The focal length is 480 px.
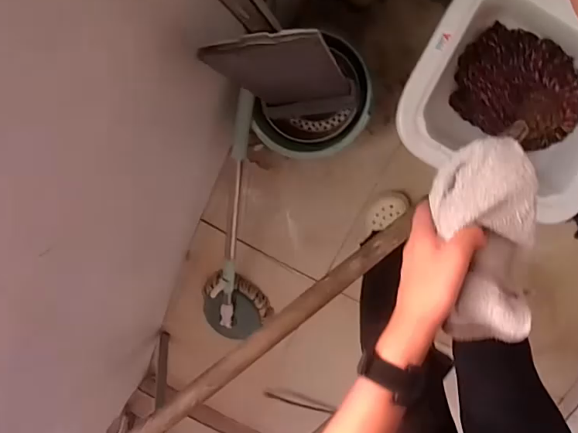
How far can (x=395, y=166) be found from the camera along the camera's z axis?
3.395 feet

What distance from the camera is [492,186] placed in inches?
14.92

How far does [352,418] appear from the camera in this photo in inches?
13.76

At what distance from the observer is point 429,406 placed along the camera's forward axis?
63.0 centimetres

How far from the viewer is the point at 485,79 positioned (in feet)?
2.437

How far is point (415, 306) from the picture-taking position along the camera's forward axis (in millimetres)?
360

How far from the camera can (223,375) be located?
0.572 meters

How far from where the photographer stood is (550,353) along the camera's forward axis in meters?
1.095

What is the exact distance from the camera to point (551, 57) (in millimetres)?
673
